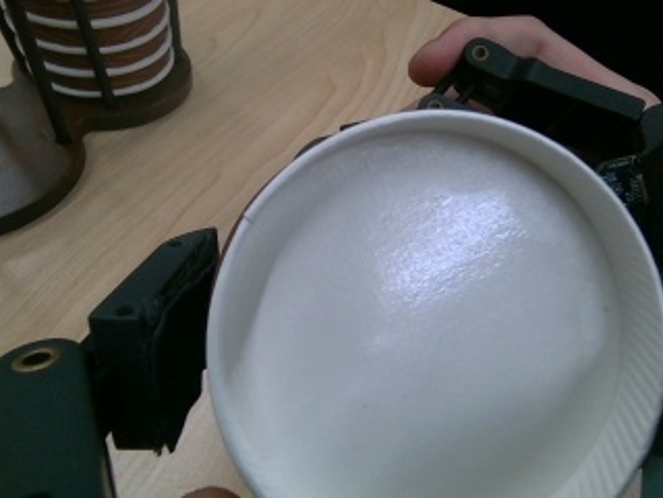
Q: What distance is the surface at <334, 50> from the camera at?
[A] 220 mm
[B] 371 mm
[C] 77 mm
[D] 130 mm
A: B
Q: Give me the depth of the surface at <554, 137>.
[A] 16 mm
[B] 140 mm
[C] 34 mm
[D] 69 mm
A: B
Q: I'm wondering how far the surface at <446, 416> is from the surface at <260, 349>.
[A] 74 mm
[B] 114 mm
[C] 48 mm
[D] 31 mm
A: D
